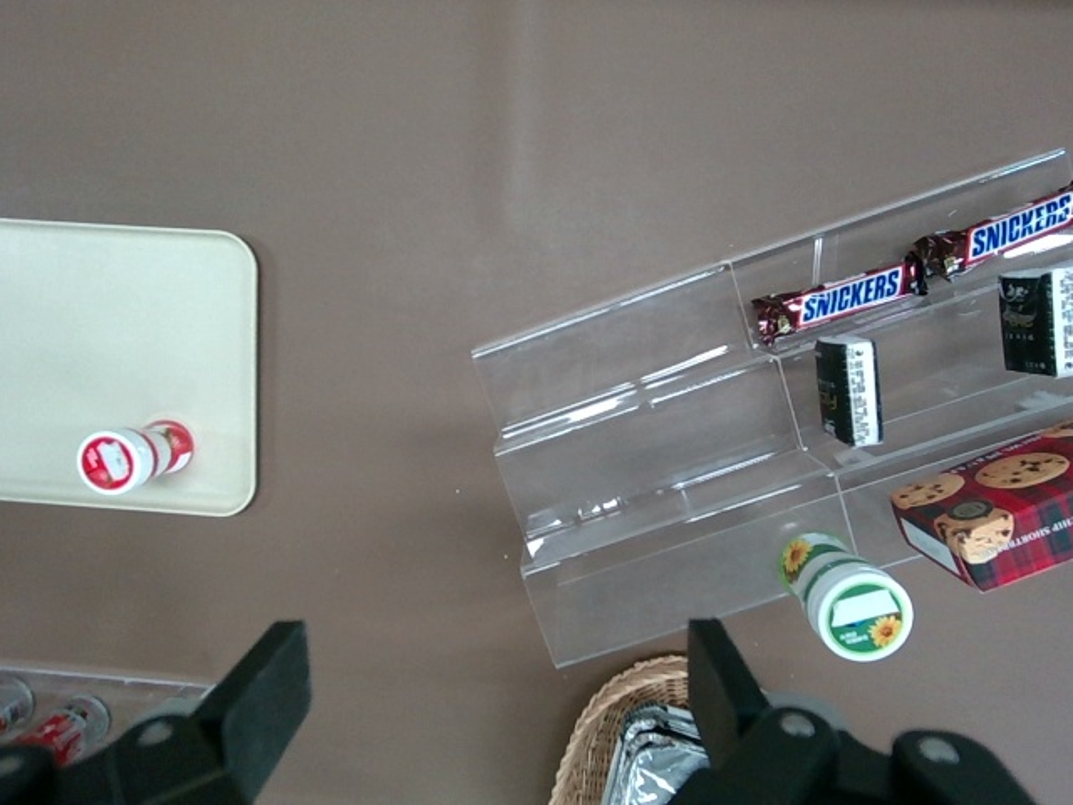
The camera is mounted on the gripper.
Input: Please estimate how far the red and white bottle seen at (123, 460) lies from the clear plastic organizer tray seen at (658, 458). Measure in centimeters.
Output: 43.0 centimeters
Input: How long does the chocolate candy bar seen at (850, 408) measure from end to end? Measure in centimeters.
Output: 7.4 centimeters
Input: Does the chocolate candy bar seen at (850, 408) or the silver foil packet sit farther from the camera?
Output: The silver foil packet
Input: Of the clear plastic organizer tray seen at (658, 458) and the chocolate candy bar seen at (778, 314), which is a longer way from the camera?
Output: The clear plastic organizer tray
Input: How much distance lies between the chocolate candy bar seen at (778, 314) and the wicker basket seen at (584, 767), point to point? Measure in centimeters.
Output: 42.8 centimeters
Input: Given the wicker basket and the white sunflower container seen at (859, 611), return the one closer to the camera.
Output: The white sunflower container
